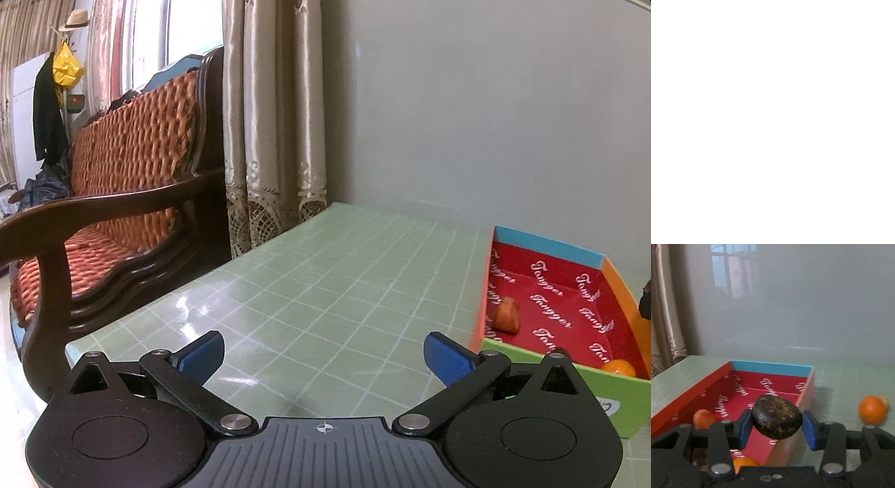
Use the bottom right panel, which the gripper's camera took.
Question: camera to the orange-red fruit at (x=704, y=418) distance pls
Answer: Roughly 25.1 cm.

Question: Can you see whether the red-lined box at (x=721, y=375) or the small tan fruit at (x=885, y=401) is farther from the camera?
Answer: The red-lined box.

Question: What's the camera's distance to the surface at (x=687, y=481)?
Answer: Roughly 4.6 cm.

